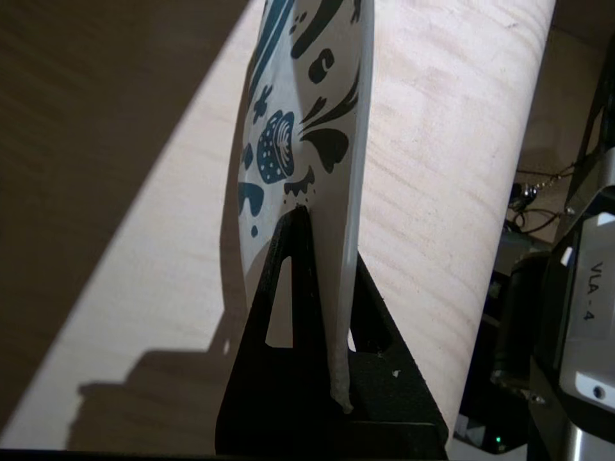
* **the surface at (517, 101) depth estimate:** 0.286m.
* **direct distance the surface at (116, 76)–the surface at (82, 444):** 0.179m.
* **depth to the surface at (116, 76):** 0.215m.
